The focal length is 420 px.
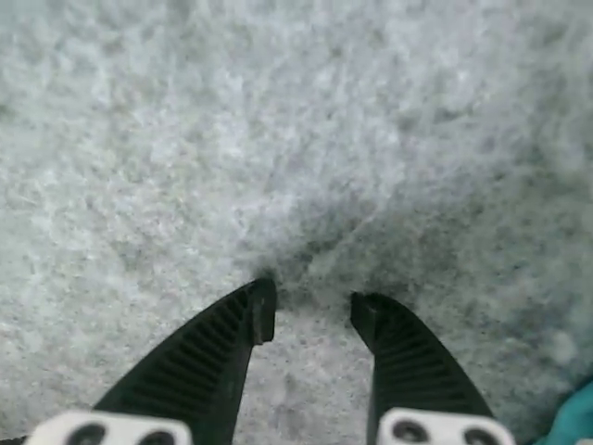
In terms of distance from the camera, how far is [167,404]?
8.0 cm

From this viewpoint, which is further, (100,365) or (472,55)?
(100,365)

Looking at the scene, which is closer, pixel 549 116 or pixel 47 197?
pixel 549 116

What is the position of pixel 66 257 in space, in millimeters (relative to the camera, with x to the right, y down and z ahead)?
(-60, 9, 105)

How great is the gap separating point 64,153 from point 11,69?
0.71 inches

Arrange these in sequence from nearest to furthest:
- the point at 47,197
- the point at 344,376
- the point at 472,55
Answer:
the point at 472,55 → the point at 47,197 → the point at 344,376

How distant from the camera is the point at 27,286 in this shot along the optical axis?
0.112 metres

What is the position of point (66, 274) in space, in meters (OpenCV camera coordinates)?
(-0.062, 0.013, 0.108)

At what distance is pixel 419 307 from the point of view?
0.103 m

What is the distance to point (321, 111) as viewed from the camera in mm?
78

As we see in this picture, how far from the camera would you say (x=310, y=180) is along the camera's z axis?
0.086 m

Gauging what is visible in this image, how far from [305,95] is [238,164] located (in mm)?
20

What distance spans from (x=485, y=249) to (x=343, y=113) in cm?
4.4

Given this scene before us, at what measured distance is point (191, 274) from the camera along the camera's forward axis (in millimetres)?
104

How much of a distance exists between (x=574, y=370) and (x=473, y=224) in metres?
0.055

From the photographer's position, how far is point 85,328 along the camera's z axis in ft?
0.392

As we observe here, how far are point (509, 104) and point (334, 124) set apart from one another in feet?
0.102

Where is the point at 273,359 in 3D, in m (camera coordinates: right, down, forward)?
(-0.009, 0.039, 0.118)

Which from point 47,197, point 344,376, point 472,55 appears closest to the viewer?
point 472,55

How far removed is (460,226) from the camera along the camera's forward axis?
89mm

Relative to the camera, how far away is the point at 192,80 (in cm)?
7.7

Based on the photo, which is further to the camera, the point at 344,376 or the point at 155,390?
the point at 344,376
